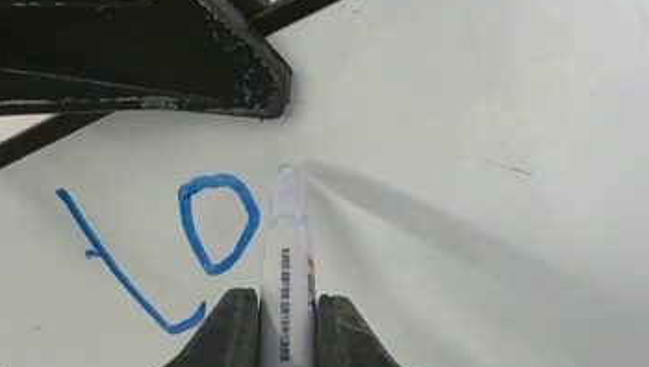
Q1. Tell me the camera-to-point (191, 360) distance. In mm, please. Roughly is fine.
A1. 105

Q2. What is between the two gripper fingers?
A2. A white marker is held between the two gripper fingers.

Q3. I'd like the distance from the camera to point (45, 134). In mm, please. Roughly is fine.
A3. 204

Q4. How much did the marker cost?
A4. Can't tell from the photo.

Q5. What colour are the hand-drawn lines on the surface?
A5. Blue.

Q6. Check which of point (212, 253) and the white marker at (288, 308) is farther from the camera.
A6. point (212, 253)

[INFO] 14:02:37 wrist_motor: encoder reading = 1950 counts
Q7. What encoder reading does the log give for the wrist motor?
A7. The log gives an encoder reading of 1950 counts.

